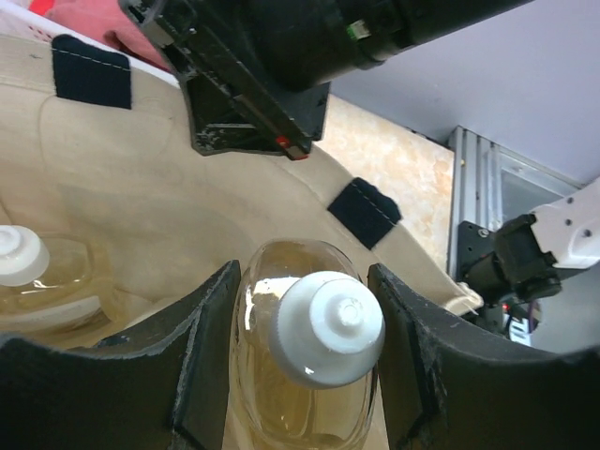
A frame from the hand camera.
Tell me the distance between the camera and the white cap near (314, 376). 99 millimeters
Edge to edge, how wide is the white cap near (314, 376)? 34 millimeters
